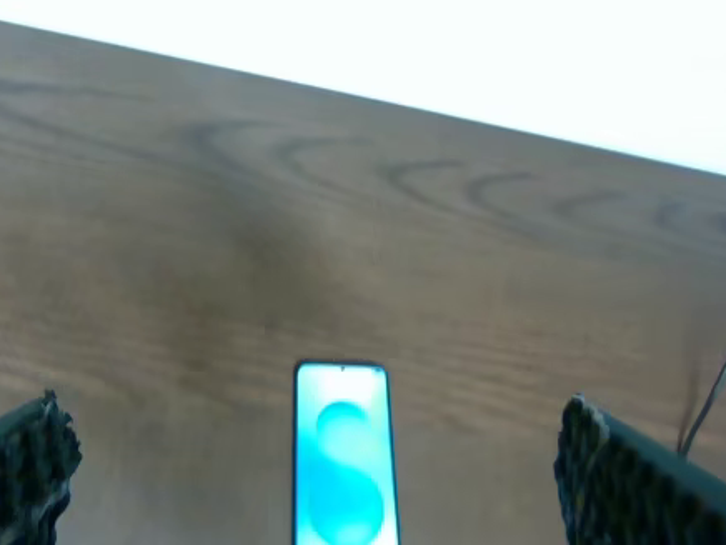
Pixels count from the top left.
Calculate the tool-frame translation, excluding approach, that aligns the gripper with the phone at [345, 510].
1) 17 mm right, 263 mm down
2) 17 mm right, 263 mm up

1

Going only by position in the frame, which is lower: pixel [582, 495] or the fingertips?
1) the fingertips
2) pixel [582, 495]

2

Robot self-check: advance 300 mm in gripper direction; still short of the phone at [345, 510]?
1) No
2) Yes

1

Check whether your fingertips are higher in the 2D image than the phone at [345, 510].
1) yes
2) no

1

